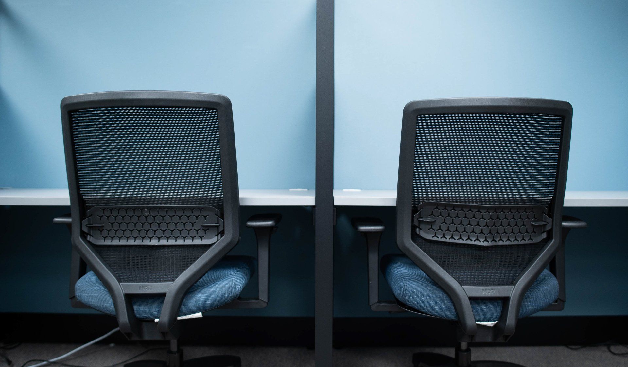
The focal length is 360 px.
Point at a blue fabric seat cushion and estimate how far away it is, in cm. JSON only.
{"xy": [192, 301], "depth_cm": 92.8}
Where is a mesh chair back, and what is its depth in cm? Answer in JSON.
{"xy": [148, 184], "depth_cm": 90.1}
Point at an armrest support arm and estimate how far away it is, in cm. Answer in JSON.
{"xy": [560, 261], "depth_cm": 106.6}
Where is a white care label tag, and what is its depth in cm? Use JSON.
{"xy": [187, 317], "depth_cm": 95.6}
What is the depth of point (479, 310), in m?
0.92
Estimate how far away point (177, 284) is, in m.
0.90
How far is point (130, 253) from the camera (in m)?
0.93
